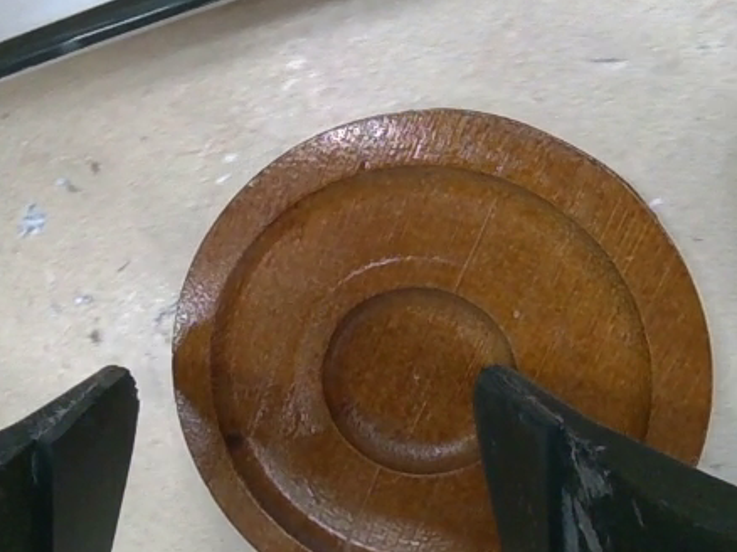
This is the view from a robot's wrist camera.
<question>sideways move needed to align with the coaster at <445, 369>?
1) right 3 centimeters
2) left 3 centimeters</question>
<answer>1</answer>
